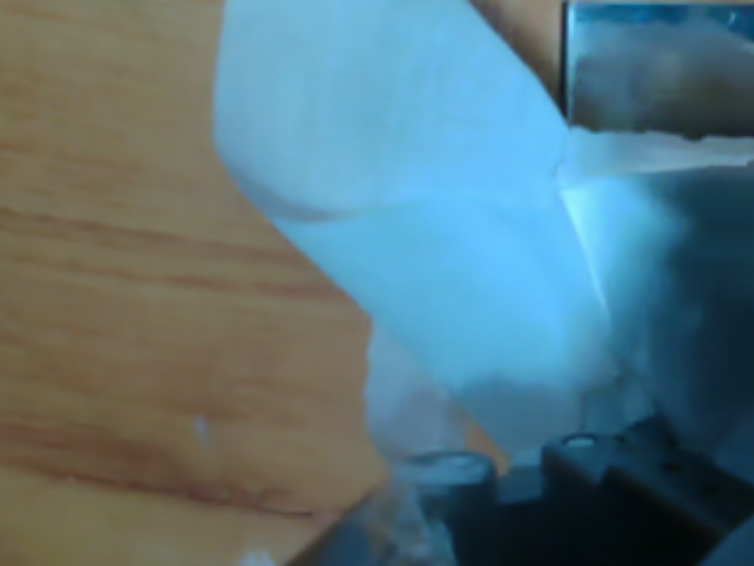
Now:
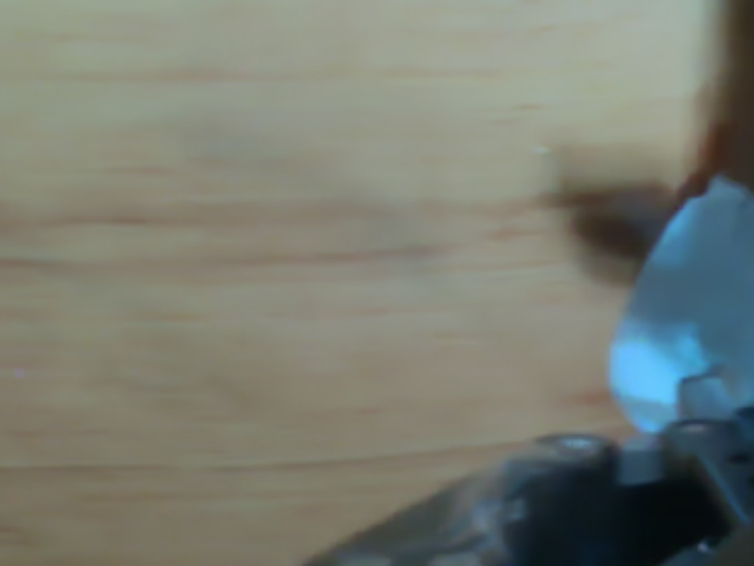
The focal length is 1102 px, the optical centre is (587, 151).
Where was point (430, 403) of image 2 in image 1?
[79, 155]
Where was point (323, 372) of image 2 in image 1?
out of view
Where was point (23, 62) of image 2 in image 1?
out of view
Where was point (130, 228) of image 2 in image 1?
out of view
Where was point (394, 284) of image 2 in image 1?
out of view
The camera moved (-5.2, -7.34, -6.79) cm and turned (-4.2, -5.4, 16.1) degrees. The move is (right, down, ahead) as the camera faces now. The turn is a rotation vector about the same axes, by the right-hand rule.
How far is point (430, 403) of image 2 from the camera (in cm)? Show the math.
Match in image 1: (79, 155)
Lens distortion: small
Without the rotation = (79, 155) rotated by (4.2, 5.4, -16.1) degrees = (209, 198)
Shift in x = 209 - 430 = -221 px
Pixels from centre = 209 - 587 = -378 px
Depth = (focal length * move right - pixels from centre * move ahead) / shift = (1102 * (-5.2) - (-378) * (-6.79)) / (-221) = (-5730.4 - 2566.62) / (-221) = -8297.02 / (-221) = 37.5 cm
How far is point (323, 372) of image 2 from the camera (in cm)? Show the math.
Match in image 1: out of view, so can't triangulate
Estimated depth ~ 37.6 cm
